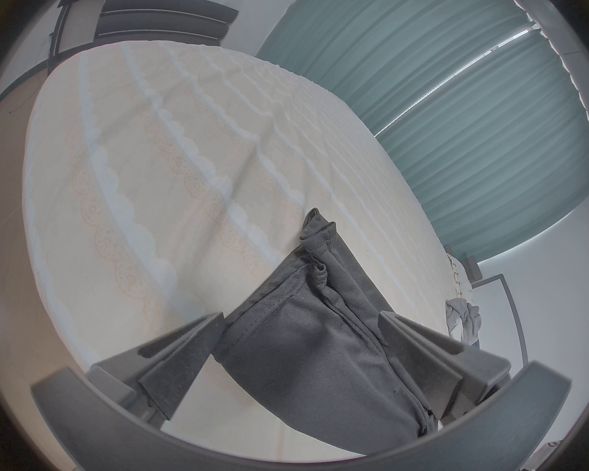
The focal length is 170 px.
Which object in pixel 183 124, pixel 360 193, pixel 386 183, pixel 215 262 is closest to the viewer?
pixel 215 262

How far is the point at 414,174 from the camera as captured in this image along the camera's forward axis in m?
1.236

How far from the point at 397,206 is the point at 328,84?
153.5 centimetres

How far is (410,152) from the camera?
116.9 cm

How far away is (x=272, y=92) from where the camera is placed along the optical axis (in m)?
0.302

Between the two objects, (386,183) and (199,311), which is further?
(386,183)

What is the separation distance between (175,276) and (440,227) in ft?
6.366

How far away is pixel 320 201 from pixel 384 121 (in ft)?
5.001

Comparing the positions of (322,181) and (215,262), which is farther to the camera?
(322,181)

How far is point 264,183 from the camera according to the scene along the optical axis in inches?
6.86

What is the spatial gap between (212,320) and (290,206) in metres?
0.136

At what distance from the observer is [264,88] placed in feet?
0.955

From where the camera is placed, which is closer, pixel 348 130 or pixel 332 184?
pixel 332 184

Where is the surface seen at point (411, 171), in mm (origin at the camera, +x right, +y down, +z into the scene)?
(1035, -574, 1240)

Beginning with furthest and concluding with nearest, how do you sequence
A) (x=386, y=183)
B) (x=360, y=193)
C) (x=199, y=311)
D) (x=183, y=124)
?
(x=386, y=183) → (x=360, y=193) → (x=183, y=124) → (x=199, y=311)

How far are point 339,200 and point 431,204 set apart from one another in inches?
62.38

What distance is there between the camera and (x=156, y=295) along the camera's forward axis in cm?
8.1

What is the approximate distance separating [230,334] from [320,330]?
78mm

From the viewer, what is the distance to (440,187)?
115.4 cm

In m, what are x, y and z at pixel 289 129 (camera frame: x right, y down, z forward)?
(-0.011, -0.182, 0.260)

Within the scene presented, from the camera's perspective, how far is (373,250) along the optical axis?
26.5cm

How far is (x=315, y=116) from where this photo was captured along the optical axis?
1.254 ft

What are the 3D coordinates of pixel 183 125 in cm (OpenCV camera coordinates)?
(-11.7, -11.4, 13.7)
